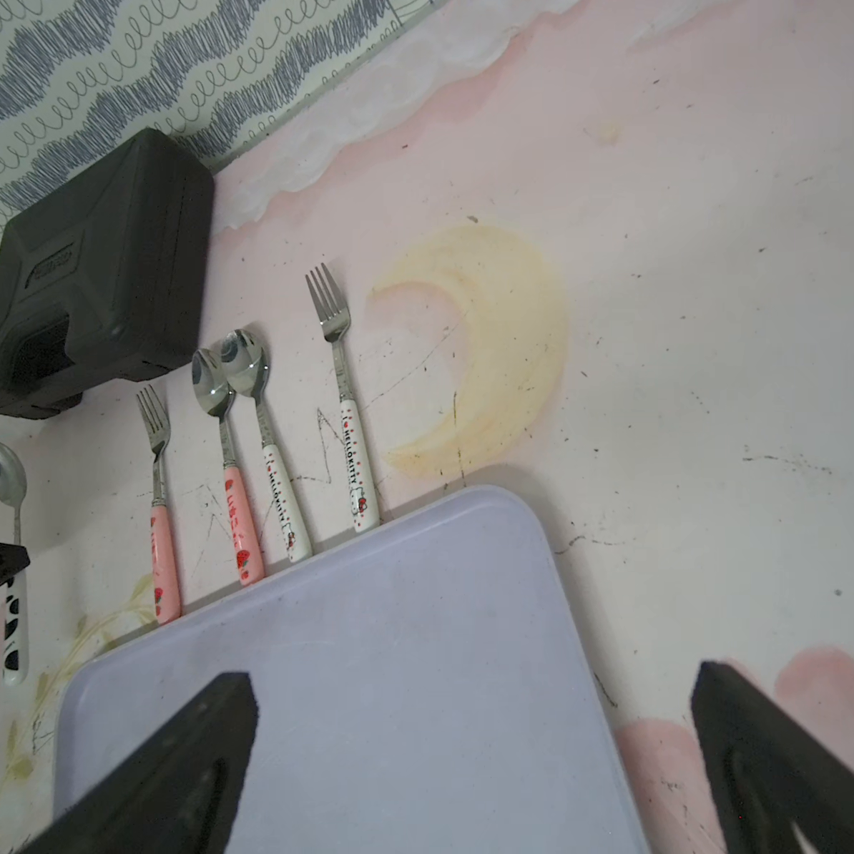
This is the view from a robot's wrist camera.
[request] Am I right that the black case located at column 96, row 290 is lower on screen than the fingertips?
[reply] no
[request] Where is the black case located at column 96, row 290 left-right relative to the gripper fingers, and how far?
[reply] 28.6 cm left
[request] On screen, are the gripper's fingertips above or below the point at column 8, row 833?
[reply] above
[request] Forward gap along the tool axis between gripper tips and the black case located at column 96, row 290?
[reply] 30.3 cm
